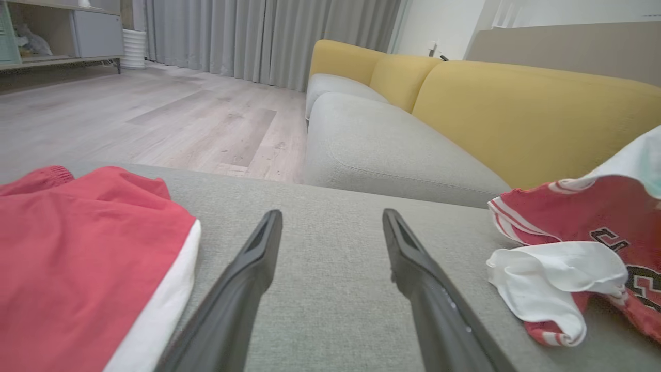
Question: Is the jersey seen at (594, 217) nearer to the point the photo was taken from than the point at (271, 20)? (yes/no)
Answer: yes

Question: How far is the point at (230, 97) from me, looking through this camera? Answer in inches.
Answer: 89.0 inches

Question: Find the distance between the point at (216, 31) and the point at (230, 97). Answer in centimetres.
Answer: 139.3 centimetres

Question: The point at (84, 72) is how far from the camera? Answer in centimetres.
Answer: 200.8 centimetres

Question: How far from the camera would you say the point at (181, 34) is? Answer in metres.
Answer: 2.956 metres

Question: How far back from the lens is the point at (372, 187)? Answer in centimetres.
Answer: 58.4 centimetres

